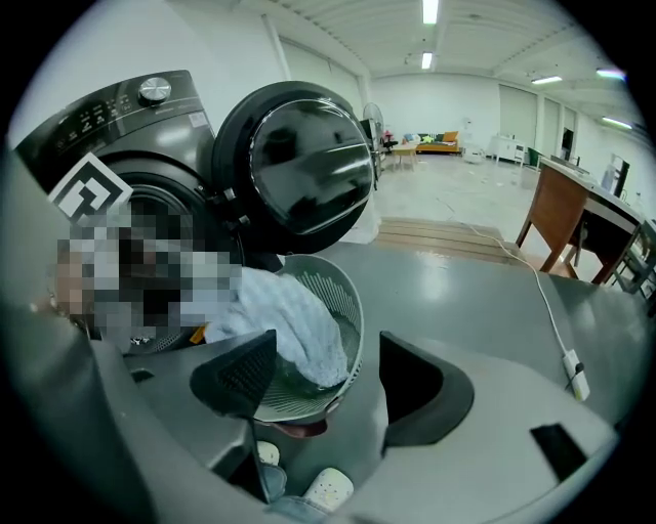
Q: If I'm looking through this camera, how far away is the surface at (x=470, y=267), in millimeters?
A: Approx. 528mm.
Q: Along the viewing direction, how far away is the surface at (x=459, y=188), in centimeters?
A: Approx. 173.2cm.
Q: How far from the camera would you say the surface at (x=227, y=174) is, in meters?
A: Approx. 0.252m.
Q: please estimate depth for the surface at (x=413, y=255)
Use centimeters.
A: Approx. 67.6cm.
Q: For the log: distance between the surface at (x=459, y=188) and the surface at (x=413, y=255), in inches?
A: Approx. 82.8in.
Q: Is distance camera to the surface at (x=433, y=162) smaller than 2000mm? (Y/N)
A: N.
